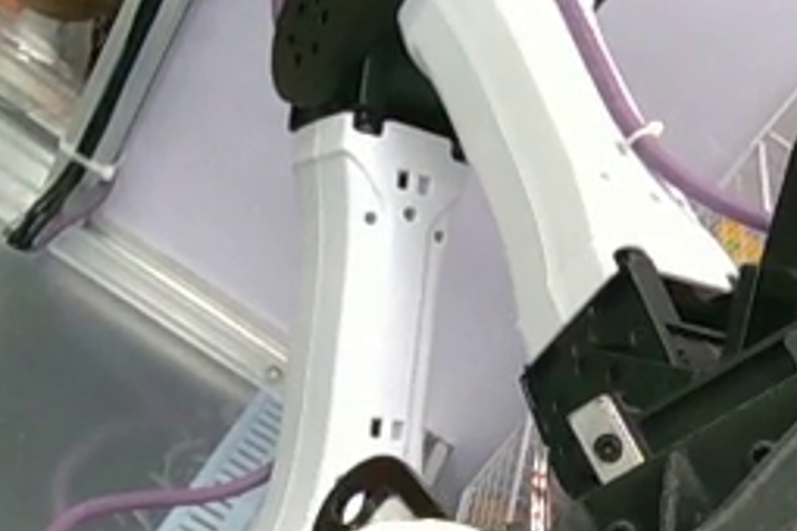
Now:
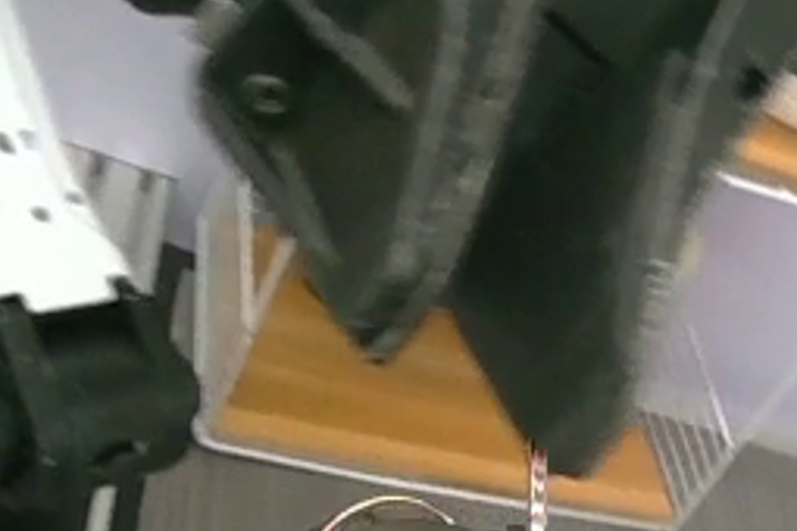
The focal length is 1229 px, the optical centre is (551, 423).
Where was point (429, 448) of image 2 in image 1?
out of view
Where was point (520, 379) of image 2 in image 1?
moved
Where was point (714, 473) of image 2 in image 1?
out of view
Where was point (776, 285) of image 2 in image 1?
out of view
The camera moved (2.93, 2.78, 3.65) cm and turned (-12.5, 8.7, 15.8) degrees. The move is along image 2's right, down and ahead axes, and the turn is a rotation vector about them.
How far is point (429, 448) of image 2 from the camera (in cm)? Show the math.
Same point in image 1: out of view, so can't triangulate
Estimated depth ≈ 70.9 cm
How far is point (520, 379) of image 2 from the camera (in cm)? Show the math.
Same point in image 1: it moved, so can't triangulate
Estimated depth ≈ 18.7 cm
